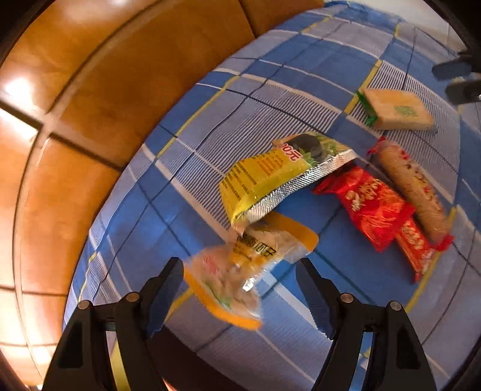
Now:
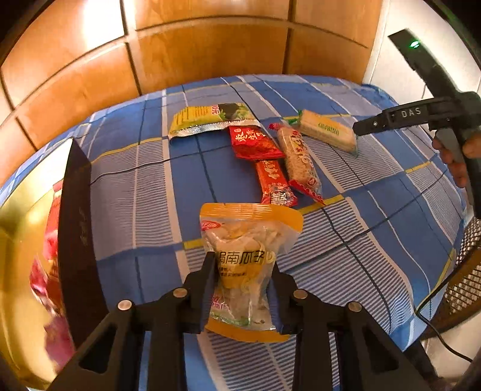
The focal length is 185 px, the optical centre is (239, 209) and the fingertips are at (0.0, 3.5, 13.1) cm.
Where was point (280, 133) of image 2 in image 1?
[388, 162]
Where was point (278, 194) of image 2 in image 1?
[428, 266]
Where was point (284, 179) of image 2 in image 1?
[428, 243]
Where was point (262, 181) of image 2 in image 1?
[412, 259]
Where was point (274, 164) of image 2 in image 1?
[411, 225]
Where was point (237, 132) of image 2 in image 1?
[345, 191]
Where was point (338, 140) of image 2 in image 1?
[421, 124]
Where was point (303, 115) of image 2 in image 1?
[370, 101]
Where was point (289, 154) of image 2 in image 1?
[418, 202]
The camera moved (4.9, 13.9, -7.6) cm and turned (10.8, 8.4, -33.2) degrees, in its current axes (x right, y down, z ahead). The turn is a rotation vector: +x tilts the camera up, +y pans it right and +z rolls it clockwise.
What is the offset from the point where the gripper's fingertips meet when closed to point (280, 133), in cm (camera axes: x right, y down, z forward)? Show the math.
Match in image 1: (388, 162)
Lens distortion: too large to triangulate
Estimated depth ≈ 19.7 cm
Right of the camera ≈ 4.7 cm
Down from the camera ≈ -8.8 cm
Offset = (right, down, depth) - fingertips = (4.7, -8.8, 19.7) - (0.0, 3.5, 13.1) = (4.7, -12.3, 6.6) cm
Would the fingertips close on that exact spot? no
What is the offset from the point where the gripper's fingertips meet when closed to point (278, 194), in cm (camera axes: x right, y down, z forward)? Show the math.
Match in image 1: (428, 266)
Lens distortion: too large to triangulate
Estimated depth ≈ 15.8 cm
Right of the camera = (x - centre x) × depth / focal length = (278 - 239) × 15.8 / 185 = 3.3 cm
Down from the camera = (y - centre y) × depth / focal length = (194 - 209) × 15.8 / 185 = -1.3 cm
Offset = (right, down, depth) - fingertips = (3.3, -1.3, 15.8) - (0.0, 3.5, 13.1) = (3.3, -4.8, 2.7) cm
Would the fingertips close on that exact spot? no
